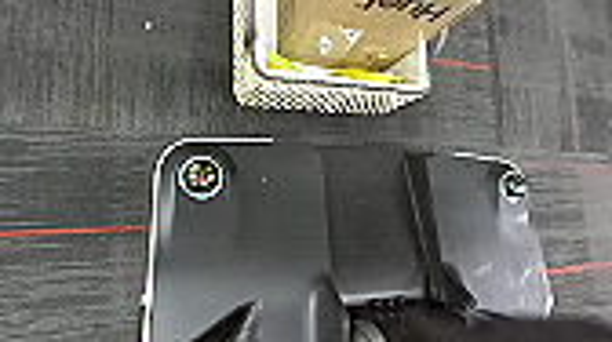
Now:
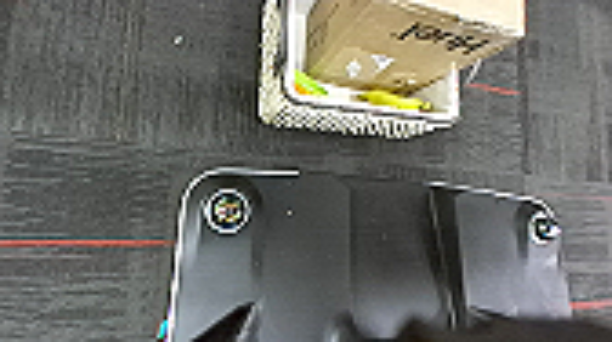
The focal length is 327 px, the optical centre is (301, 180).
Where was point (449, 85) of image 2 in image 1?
[419, 56]
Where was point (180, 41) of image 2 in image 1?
[150, 27]
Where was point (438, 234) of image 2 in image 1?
[413, 197]
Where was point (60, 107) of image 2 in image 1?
[31, 96]
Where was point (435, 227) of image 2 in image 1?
[409, 191]
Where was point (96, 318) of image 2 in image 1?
[80, 305]
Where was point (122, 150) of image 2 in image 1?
[98, 137]
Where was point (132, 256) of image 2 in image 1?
[115, 242]
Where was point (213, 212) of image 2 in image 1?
[186, 178]
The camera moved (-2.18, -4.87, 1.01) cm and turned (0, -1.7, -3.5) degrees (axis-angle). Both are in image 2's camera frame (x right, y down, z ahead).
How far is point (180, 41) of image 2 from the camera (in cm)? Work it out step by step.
Match in image 1: (150, 27)
Lens distortion: small
Without the rotation = (150, 27) rotated by (0, 1.7, 3.5) degrees = (171, 20)
Disparity in y = 20 − 41 = -21 px
Pixels from centre = 20 − 180 = -160 px
Depth = (focal length × move down − pixels from centre × move ahead) ÷ disparity = (327 × (-4.87) − (-160) × 1.01) ÷ (-21) = (-1592.49 − (-161.6)) ÷ (-21) = -1430.89 ÷ (-21) = 68.1 cm
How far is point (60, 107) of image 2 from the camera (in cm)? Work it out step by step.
Match in image 1: (31, 96)
Lens distortion: small
Without the rotation = (31, 96) rotated by (0, 1.7, 3.5) degrees = (52, 82)
Disparity in y = 82 − 107 = -25 px
Pixels from centre = 82 − 180 = -98 px
Depth = (focal length × move down − pixels from centre × move ahead) ÷ disparity = (327 × (-4.87) − (-98) × 1.01) ÷ (-25) = (-1592.49 − (-98.98)) ÷ (-25) = -1493.51 ÷ (-25) = 59.7 cm
